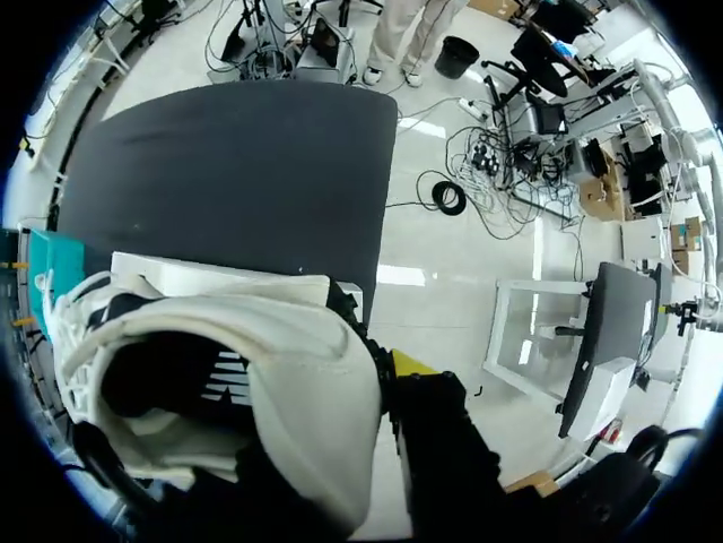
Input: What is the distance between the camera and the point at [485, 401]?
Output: 1.25 metres.
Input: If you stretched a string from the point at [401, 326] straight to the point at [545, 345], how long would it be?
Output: 1.00 metres.
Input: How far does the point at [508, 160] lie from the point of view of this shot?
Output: 1.25 metres.
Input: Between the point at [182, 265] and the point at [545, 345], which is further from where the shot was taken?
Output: The point at [545, 345].
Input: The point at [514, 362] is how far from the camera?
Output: 1.23 metres.
